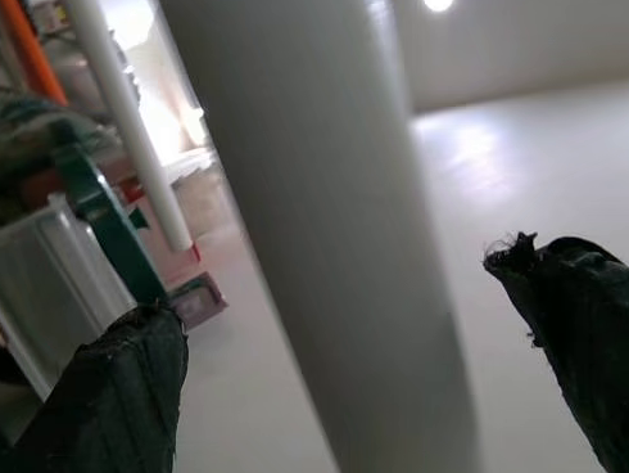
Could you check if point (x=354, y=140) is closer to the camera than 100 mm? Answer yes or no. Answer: Yes
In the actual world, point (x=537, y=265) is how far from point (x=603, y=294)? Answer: About 17 mm
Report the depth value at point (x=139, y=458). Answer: About 77 mm
